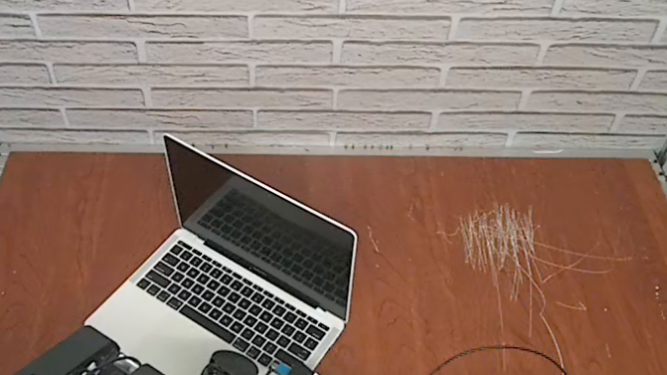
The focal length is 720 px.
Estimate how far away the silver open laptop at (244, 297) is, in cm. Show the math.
Real span ≈ 30.9 cm
Opposite edges: (153, 251), (336, 343)
Span in the image = √((336 − 153)² + (343 − 251)²) = 205 px
Distance from the camera = focal length × real span ÷ span in the image = 720 × 30.9 ÷ 205 = 108.5 cm
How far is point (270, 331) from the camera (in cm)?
100.3
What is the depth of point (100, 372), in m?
0.60
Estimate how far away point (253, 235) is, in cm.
110.9
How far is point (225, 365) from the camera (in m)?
0.81
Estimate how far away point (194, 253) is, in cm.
108.8
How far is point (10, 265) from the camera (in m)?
1.09
